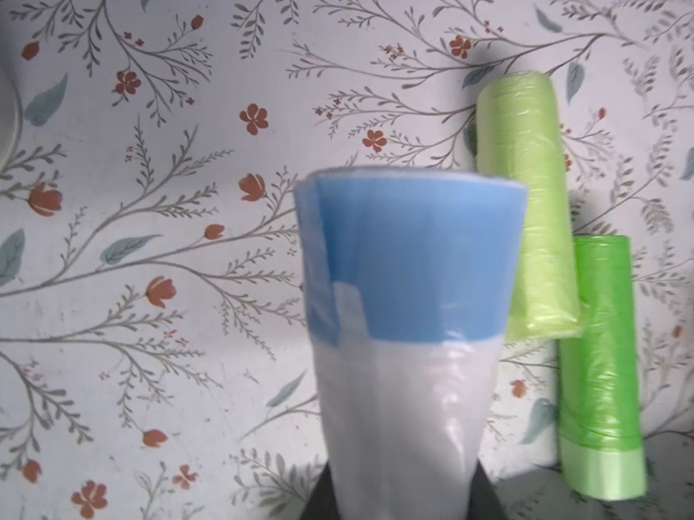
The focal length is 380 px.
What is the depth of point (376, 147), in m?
0.244
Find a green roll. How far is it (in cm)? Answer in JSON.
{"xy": [521, 148], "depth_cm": 21.6}
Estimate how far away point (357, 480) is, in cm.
7.0
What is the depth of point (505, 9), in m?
0.272
